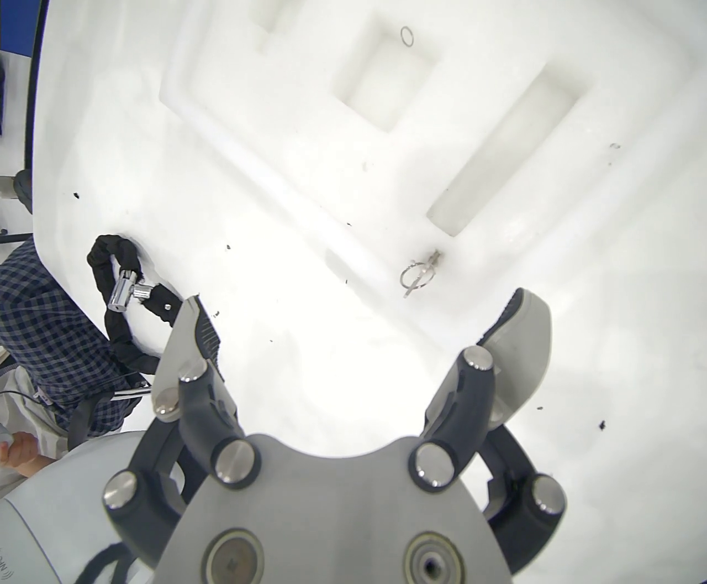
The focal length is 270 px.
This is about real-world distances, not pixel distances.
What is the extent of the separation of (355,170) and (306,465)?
0.163 meters

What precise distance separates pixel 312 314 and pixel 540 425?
20.6 centimetres

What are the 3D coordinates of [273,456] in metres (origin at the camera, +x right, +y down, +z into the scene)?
(-0.017, 0.041, 0.060)

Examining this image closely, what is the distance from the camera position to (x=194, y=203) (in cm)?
27.6

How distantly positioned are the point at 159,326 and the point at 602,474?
0.492 m

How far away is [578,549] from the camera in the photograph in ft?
0.648

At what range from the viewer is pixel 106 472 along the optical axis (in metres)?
0.356

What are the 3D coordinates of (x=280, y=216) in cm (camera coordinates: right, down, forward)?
(-6.0, -5.9, 23.8)

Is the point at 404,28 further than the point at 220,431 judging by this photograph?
Yes

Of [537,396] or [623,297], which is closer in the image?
[623,297]

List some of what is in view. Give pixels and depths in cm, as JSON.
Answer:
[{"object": "key", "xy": [419, 275], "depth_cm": 19.6}, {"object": "lock", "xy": [125, 293], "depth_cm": 28.9}, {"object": "foam tray", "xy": [249, 166], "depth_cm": 21.0}]

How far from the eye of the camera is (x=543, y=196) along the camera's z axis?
0.448 feet

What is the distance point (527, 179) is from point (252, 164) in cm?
19.1

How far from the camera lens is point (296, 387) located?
0.280m

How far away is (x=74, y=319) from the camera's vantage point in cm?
55.6

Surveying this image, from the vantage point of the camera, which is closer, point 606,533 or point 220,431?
point 220,431

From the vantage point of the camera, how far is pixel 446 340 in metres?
0.205

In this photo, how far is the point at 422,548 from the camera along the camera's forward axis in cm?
4.6
